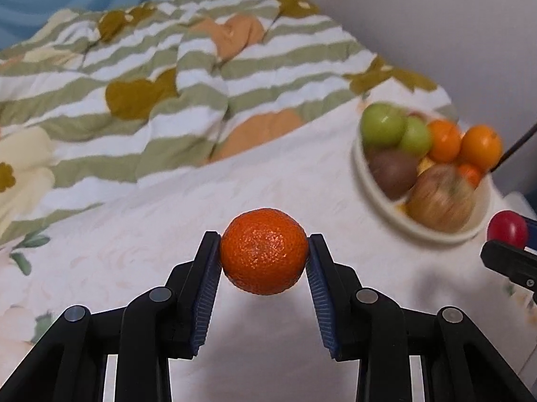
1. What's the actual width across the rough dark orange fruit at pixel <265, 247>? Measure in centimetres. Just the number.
3
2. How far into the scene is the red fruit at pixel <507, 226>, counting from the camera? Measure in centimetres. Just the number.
12
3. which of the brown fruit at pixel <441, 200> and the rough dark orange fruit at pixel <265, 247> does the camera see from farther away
brown fruit
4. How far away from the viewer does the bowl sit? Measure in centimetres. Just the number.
26
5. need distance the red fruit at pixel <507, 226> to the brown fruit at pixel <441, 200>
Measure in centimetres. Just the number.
12
